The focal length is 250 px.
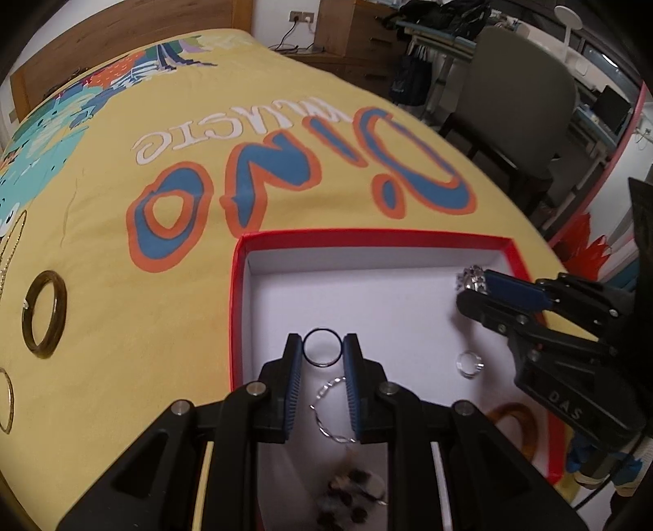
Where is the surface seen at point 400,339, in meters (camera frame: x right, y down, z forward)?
(0.049, 0.040, 0.149)

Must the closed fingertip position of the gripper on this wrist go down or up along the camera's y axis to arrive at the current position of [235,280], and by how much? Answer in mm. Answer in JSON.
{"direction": "up", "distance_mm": 33}

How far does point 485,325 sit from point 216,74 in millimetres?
683

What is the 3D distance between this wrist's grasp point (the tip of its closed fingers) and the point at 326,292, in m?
0.036

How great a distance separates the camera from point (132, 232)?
0.157m

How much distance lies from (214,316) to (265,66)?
0.670m

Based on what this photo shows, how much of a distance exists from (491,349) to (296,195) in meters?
0.193

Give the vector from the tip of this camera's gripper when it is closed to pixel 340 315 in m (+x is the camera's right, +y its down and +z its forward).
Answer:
(0.011, -0.010, 0.022)

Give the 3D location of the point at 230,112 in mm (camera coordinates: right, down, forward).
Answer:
(-127, -224, 276)

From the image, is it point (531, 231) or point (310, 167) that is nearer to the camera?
point (310, 167)

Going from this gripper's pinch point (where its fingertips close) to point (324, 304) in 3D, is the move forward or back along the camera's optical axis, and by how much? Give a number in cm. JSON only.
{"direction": "forward", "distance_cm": 2.4}

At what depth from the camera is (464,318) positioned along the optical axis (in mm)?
161

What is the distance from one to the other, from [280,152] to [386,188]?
10.4cm

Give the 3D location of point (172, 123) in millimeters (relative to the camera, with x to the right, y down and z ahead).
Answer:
(-208, -210, 255)

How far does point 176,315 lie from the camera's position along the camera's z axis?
0.442ft

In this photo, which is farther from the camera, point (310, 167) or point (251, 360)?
point (310, 167)

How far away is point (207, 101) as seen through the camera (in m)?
0.305

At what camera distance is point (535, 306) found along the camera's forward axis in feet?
0.387

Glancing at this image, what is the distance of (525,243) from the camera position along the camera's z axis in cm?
22.4

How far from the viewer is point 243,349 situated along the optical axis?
4.59 inches

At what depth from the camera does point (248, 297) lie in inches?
5.47

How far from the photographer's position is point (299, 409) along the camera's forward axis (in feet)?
0.401

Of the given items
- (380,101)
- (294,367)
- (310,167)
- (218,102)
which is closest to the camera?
(294,367)

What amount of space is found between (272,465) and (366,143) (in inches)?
11.71

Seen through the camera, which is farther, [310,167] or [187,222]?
[310,167]

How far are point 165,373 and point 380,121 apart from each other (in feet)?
1.221

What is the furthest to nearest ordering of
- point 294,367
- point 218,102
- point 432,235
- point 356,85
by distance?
point 356,85 → point 218,102 → point 432,235 → point 294,367
